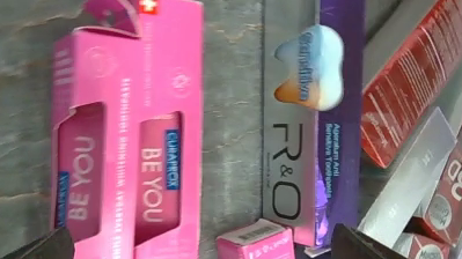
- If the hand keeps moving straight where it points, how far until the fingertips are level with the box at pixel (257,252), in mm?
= 60
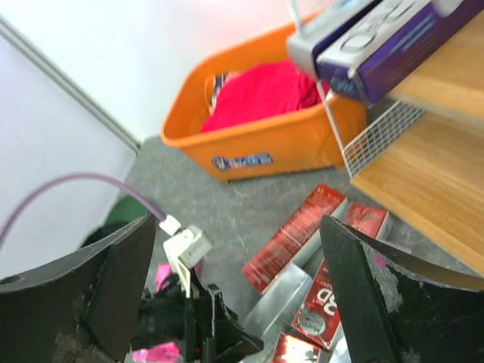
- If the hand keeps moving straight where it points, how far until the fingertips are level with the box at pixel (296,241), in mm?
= 140
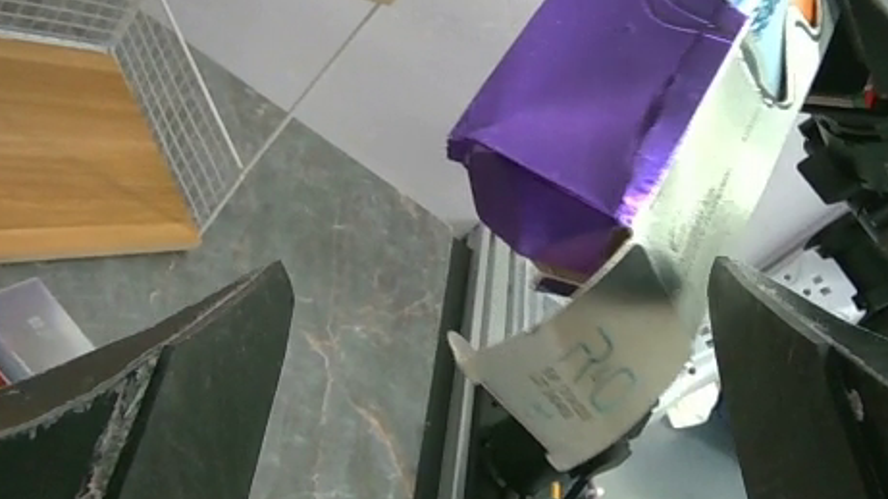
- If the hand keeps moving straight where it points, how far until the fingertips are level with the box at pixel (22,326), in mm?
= 108
